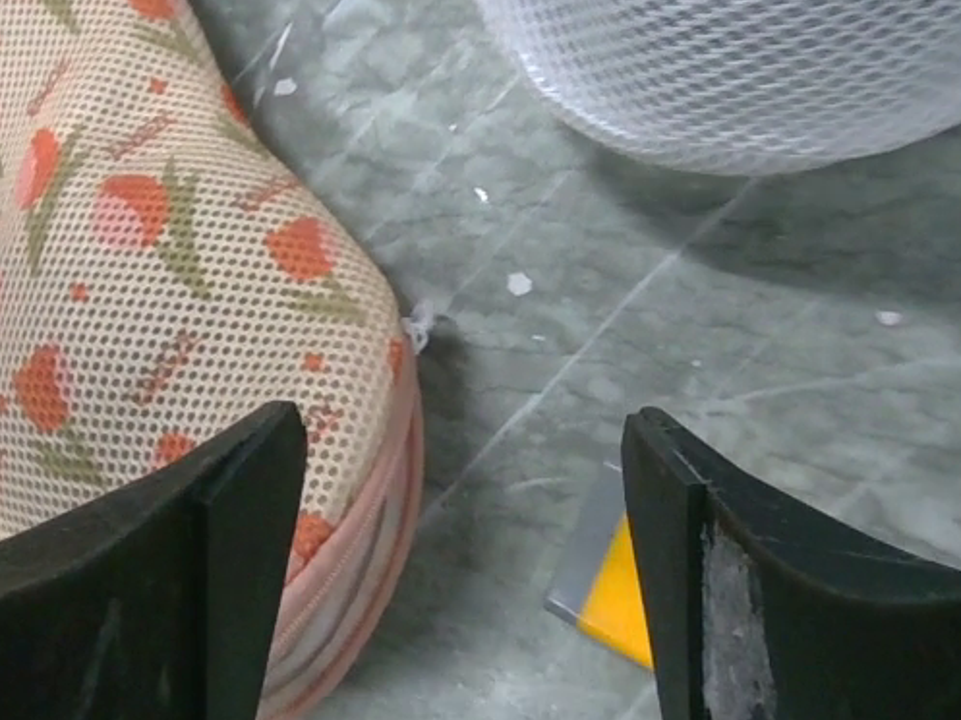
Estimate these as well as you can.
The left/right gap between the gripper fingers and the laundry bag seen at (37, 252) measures 123 millimeters to the left.
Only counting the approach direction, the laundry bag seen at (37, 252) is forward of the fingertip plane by 83 millimeters.
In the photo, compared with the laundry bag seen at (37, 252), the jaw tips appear lower.
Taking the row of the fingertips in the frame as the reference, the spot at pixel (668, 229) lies above it.
